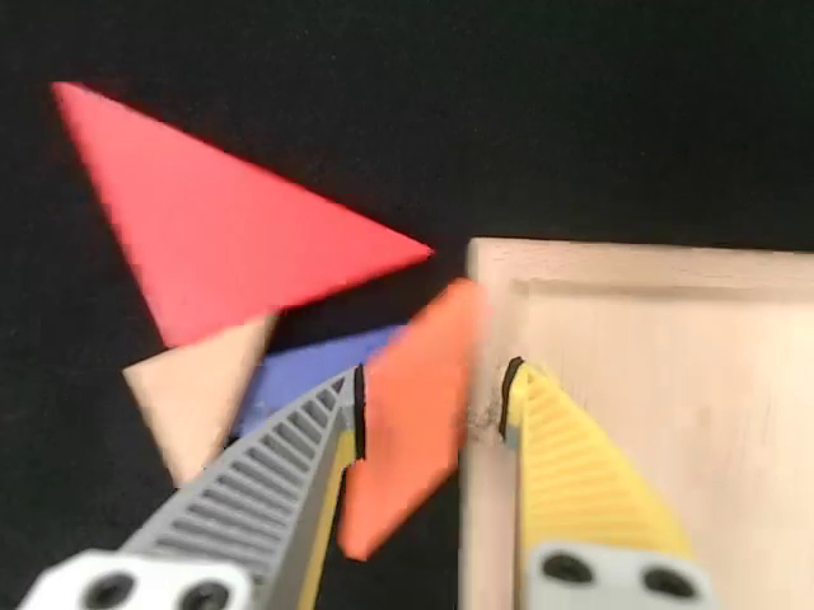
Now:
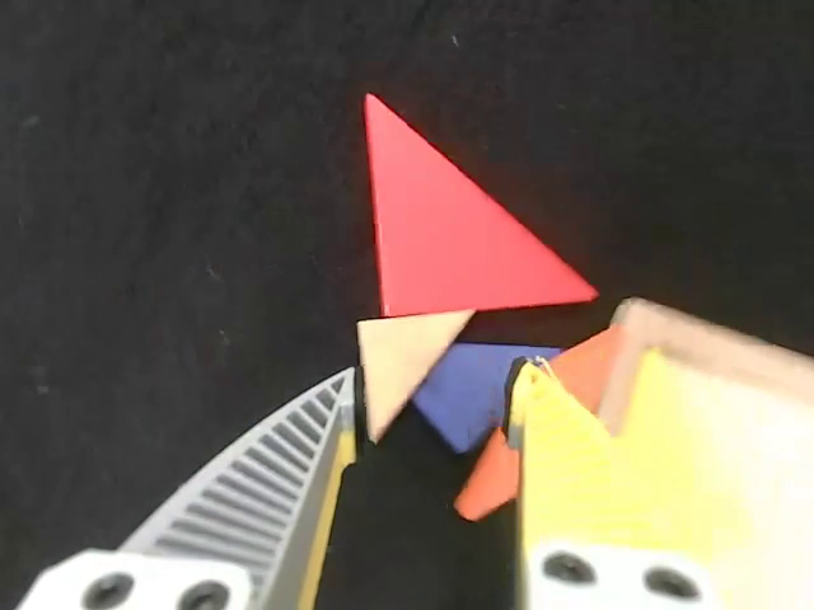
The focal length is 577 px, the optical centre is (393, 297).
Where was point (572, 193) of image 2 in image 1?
[375, 130]
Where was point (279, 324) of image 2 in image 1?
[55, 388]
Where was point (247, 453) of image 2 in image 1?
on the gripper
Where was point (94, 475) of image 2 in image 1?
out of view
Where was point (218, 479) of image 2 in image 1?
on the gripper
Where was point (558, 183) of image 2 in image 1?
[354, 122]
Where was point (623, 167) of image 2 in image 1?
[430, 79]
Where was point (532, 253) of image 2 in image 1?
[332, 221]
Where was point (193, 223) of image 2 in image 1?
out of view
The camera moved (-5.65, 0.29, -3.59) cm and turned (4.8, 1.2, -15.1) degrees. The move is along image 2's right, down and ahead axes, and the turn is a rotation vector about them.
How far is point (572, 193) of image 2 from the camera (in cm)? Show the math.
Same point in image 1: (375, 130)
Lens distortion: small
Corrected for the turn = (375, 130) rotated by (-4.8, -1.2, 15.1) degrees = (401, 180)
Parallax in x = 401 - 572 = -171 px
Pixels from centre = 401 - 393 = 8 px
Depth = (focal length * move right - pixels from centre * move ahead) / parallax = (577 * (-5.65) - 8 * (-3.59)) / (-171) = (-3260.05 - (-28.72)) / (-171) = -3231.33 / (-171) = 18.9 cm
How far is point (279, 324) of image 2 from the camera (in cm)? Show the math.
Same point in image 1: (55, 388)
Lens distortion: small
Corrected for the turn = (55, 388) rotated by (-4.8, -1.2, 15.1) degrees = (16, 344)
Parallax in x = 16 - 279 = -263 px
Pixels from centre = 16 - 393 = -377 px
Depth = (focal length * move right - pixels from centre * move ahead) / parallax = (577 * (-5.65) - (-377) * (-3.59)) / (-263) = (-3260.05 - 1353.43) / (-263) = -4613.48 / (-263) = 17.5 cm
